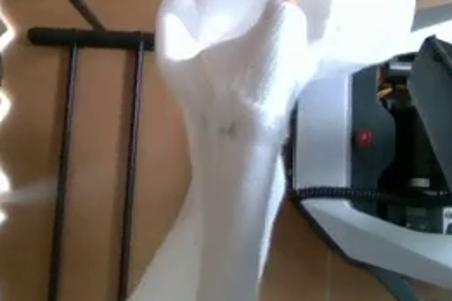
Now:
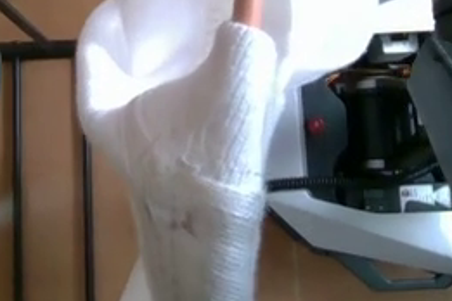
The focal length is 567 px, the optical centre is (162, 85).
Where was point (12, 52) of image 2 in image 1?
[71, 38]
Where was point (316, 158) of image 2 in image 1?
[360, 170]
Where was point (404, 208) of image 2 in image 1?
[446, 230]
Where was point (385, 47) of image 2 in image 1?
hidden
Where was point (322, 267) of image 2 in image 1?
[356, 281]
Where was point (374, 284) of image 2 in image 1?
out of view
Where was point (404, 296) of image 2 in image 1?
out of view
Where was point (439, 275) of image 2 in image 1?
out of view
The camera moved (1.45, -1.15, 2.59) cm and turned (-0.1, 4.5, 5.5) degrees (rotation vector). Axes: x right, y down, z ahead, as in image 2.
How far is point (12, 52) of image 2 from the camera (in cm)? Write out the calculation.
Match in image 1: (71, 38)
Lens distortion: small
With the camera's turn undone = (71, 38) rotated by (0.1, -4.5, -5.5) degrees = (20, 47)
Disparity in x = 20 - 12 = 8 px, too small to triangulate
Estimated depth ~ 132.6 cm
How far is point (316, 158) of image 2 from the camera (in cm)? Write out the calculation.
Match in image 1: (360, 170)
Lens distortion: small
With the camera's turn undone = (360, 170) rotated by (0.1, -4.5, -5.5) degrees = (318, 150)
Disparity in y = 150 - 158 = -8 px, too small to triangulate
Estimated depth ~ 104.3 cm
